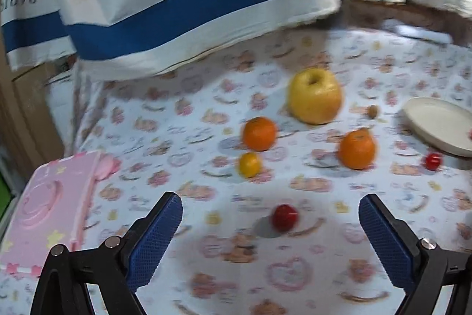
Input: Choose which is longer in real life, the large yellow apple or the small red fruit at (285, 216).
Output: large yellow apple
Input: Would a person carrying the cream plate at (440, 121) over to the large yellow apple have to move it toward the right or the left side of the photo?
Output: left
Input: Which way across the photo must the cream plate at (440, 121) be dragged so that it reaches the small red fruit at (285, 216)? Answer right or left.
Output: left
